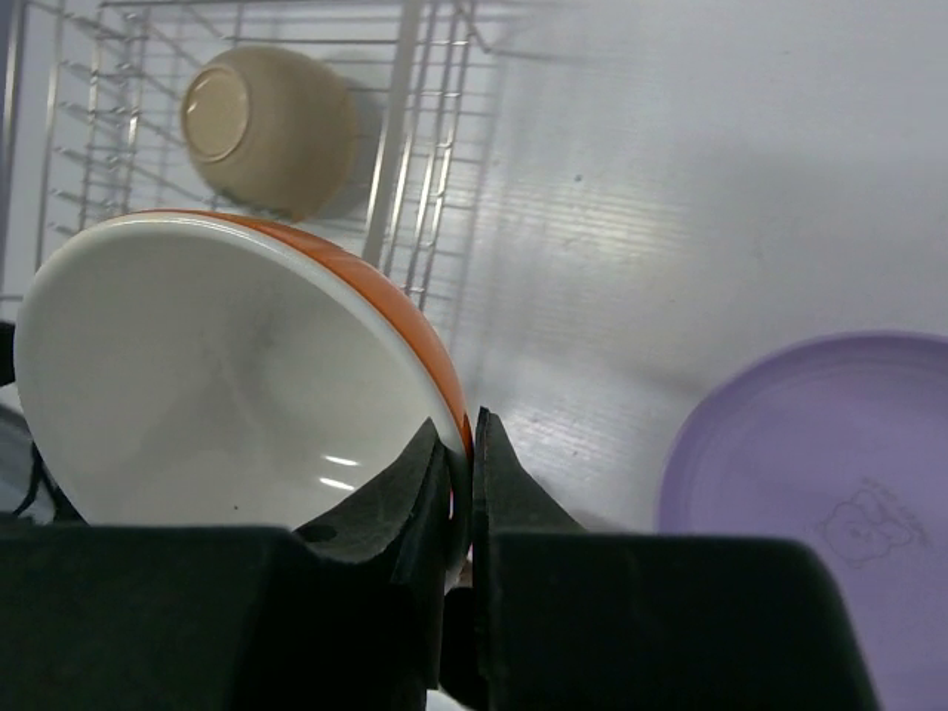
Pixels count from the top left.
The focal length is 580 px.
On which side should I place a label so it sits over the lilac plate at pixel <818, 451>, right or left?

Right

If you were aiming the camera, would you swing it right or left to put the lilac plate at pixel <818, 451> dead centre?

Right

If the camera turned toward the beige bowl at pixel <268, 114> and badly overshot, from which edge of the view would the beige bowl at pixel <268, 114> leave, left or right?

Right

Should someone behind the camera, looking the same way, grab the beige bowl at pixel <268, 114> with their left or right hand to avoid reaching across their body?

Left

